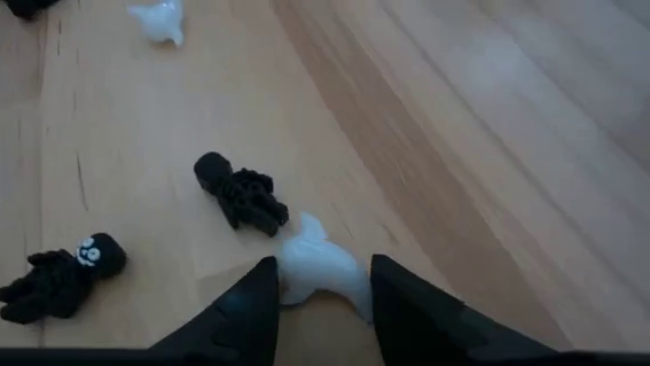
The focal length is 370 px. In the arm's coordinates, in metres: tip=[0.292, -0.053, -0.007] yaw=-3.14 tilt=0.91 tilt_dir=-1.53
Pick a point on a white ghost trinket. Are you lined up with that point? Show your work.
White ghost trinket: pixel (318, 270)
Where the gripper would land if lowered vertically: (322, 272)
Gap right in the picture ≈ -0.002 m
Gap up in the picture ≈ -0.001 m
Picture right, in the arm's axes = (cos(yaw), sin(yaw)) = (cos(-3.14), sin(-3.14)) = (-1.000, -0.002)
Picture up, in the arm's axes = (-sin(yaw), cos(yaw)) = (0.002, -1.000)
Move = gap right * picture right + gap up * picture up = -0.002 * (-1.000, -0.002) + (-0.001) * (0.002, -1.000) = (0.002, 0.001) m
New position = tip + move = (0.292, -0.053) + (0.002, 0.001) = (0.294, -0.052) m
Length of the move = sqrt(0.002^2 + 0.001^2) = 0.002 m
Lined up (within 0.02 m)? 0.002 < 0.02, so yes
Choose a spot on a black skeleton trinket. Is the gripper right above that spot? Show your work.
Black skeleton trinket: pixel (243, 193)
Where the gripper would land if lowered vertically: (322, 272)
Gap right in the picture ≈ -0.024 m
Gap up in the picture ≈ 0.024 m
Picture right, in the arm's axes = (cos(yaw), sin(yaw)) = (cos(-3.14), sin(-3.14)) = (-1.000, -0.002)
Picture up, in the arm's axes = (-sin(yaw), cos(yaw)) = (0.002, -1.000)
Move = gap right * picture right + gap up * picture up = -0.024 * (-1.000, -0.002) + 0.024 * (0.002, -1.000) = (0.024, -0.024) m
New position = tip + move = (0.292, -0.053) + (0.024, -0.024) = (0.316, -0.077) m
Length of the move = sqrt(0.024^2 + (-0.024)^2) = 0.034 m
Lined up (within 0.02 m)? 0.034 >= 0.02, so no
